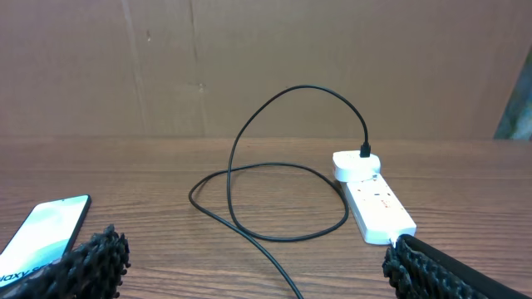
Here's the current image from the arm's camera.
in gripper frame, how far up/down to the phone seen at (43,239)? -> 17.7 cm down
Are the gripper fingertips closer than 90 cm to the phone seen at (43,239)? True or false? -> true
